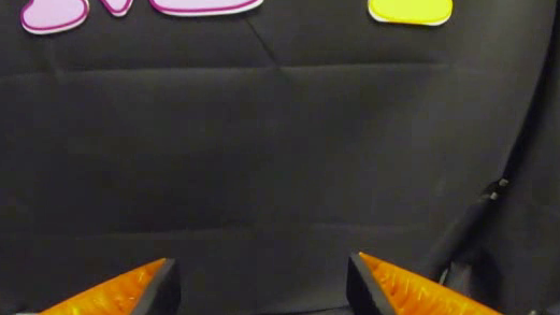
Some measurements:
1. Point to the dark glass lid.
not in frame
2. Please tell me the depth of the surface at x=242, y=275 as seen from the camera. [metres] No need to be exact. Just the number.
0.71
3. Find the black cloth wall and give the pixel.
x=235, y=154
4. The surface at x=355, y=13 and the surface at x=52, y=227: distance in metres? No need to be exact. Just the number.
0.69
